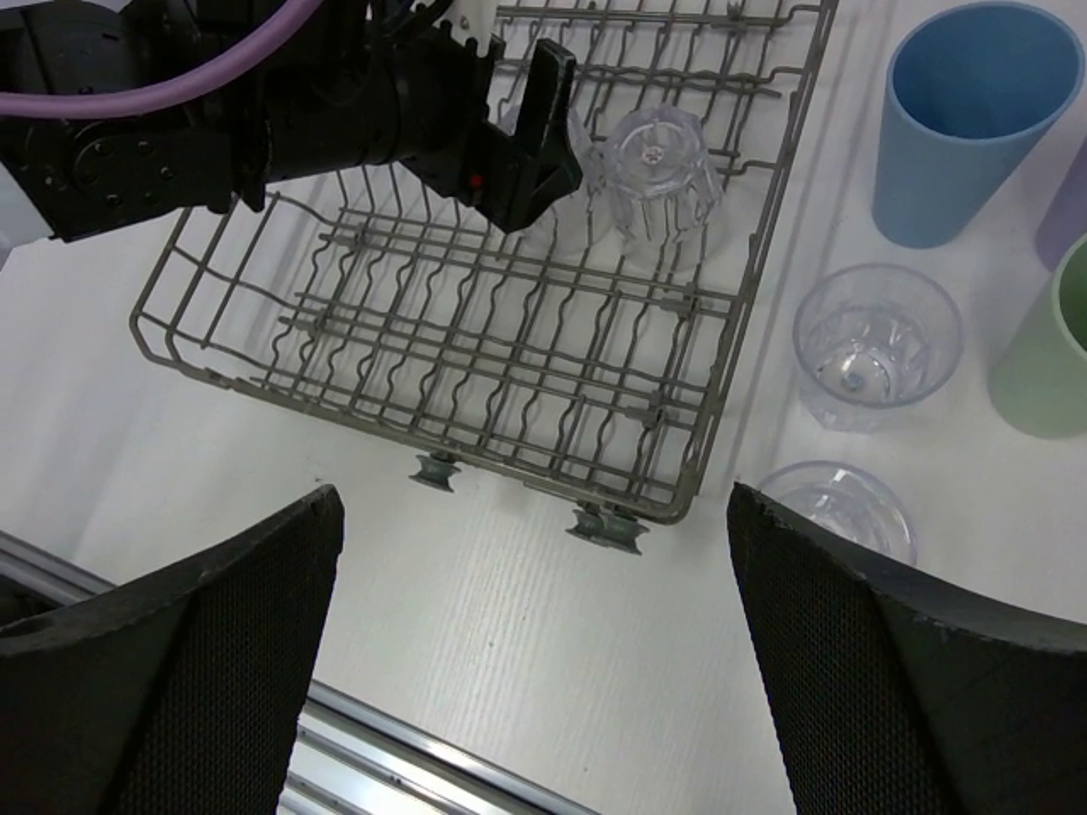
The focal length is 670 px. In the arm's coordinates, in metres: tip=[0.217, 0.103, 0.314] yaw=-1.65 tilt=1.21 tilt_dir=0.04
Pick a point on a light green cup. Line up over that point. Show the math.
Light green cup: pixel (1040, 377)
Where the gripper would land: (671, 585)
Gap right in the image ≈ 0.199 m
Gap up in the image ≈ 0.092 m
Image right, in the arm's axes = (cos(yaw), sin(yaw)) = (cos(-1.65), sin(-1.65)) = (-0.079, -0.997)
Image up, in the arm's axes = (-sin(yaw), cos(yaw)) = (0.997, -0.079)
Move = gap right · image right + gap up · image up = 0.199 · (-0.079, -0.997) + 0.092 · (0.997, -0.079) = (0.076, -0.206) m
Target = tip + move = (0.217, 0.103) + (0.076, -0.206) = (0.293, -0.103) m
Length of the move = √(0.076² + (-0.206)²) = 0.220 m
Lined up before the move (within 0.02 m)? 0.220 ≥ 0.02, so no
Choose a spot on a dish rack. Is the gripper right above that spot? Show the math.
Dish rack: pixel (364, 304)
Where the gripper would land: (671, 585)
Gap right in the image ≈ -0.237 m
Gap up in the image ≈ 0.232 m
Image right, in the arm's axes = (cos(yaw), sin(yaw)) = (cos(-1.65), sin(-1.65)) = (-0.079, -0.997)
Image up, in the arm's axes = (-sin(yaw), cos(yaw)) = (0.997, -0.079)
Move = gap right · image right + gap up · image up = -0.237 · (-0.079, -0.997) + 0.232 · (0.997, -0.079) = (0.250, 0.218) m
Target = tip + move = (0.217, 0.103) + (0.250, 0.218) = (0.467, 0.321) m
Length of the move = √(0.250² + 0.218²) = 0.332 m
Lined up (within 0.02 m)? 0.332 ≥ 0.02, so no
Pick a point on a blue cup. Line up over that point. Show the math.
Blue cup: pixel (982, 75)
Where the gripper would land: (671, 585)
Gap right in the image ≈ 0.201 m
Gap up in the image ≈ 0.268 m
Image right, in the arm's axes = (cos(yaw), sin(yaw)) = (cos(-1.65), sin(-1.65)) = (-0.079, -0.997)
Image up, in the arm's axes = (-sin(yaw), cos(yaw)) = (0.997, -0.079)
Move = gap right · image right + gap up · image up = 0.201 · (-0.079, -0.997) + 0.268 · (0.997, -0.079) = (0.251, -0.222) m
Target = tip + move = (0.217, 0.103) + (0.251, -0.222) = (0.468, -0.119) m
Length of the move = √(0.251² + (-0.222)²) = 0.335 m
Lined up before the move (within 0.02 m)? 0.335 ≥ 0.02, so no
